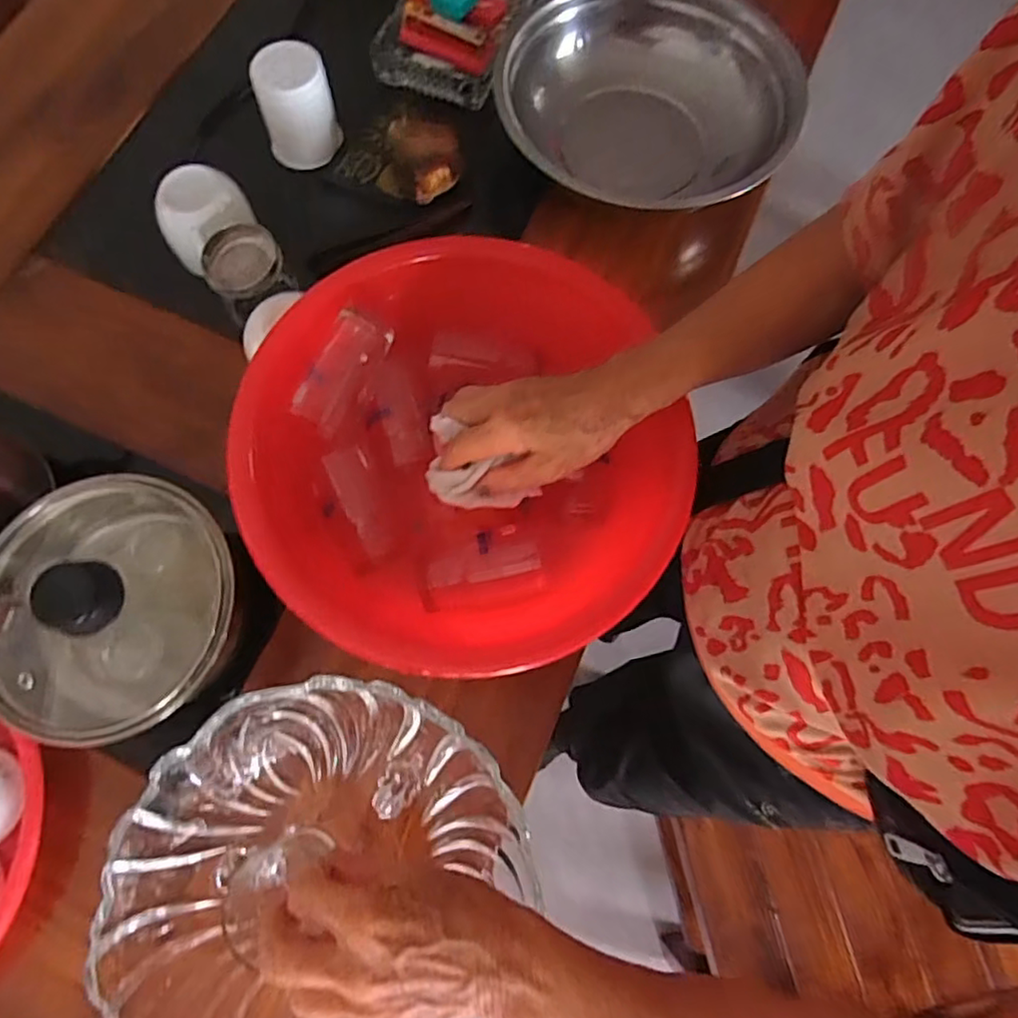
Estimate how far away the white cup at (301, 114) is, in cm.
57.9
